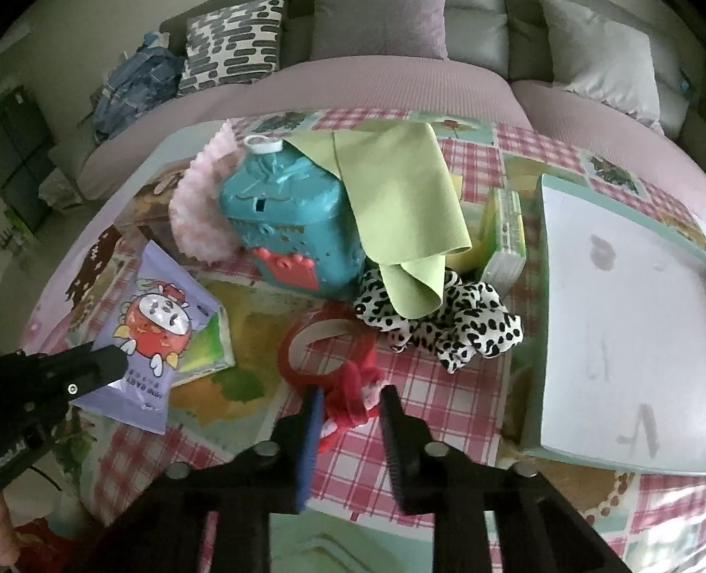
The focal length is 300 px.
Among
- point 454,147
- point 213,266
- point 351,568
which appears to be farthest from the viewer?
point 454,147

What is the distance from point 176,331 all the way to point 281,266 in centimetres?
7.3

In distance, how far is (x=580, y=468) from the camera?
110mm

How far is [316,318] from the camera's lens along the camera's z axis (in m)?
0.177

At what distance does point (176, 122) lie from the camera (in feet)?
2.095

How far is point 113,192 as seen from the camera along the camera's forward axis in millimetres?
778

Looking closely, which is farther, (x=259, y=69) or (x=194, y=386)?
(x=259, y=69)

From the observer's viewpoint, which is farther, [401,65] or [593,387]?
[401,65]

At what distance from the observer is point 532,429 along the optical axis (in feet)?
0.379

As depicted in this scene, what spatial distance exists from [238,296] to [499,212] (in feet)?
0.634

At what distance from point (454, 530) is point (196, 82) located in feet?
3.987

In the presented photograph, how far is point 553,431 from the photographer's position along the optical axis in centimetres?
12.6

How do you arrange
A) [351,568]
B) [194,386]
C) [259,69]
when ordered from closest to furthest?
[351,568]
[194,386]
[259,69]

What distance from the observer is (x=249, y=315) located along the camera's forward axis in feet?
0.665

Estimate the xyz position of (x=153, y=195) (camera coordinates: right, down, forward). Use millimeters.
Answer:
(-182, -89, 219)

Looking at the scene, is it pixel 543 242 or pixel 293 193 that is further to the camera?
pixel 543 242

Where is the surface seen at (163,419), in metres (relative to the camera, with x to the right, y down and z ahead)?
(-0.113, 0.076, 0.136)

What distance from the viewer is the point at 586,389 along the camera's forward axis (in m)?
0.135

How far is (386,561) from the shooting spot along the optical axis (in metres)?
0.099

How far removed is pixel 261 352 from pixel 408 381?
9.5 centimetres

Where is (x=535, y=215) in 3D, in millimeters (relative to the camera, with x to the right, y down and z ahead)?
(166, -69, 230)

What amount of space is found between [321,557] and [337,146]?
8.58 inches

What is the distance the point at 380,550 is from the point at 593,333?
19.1 centimetres
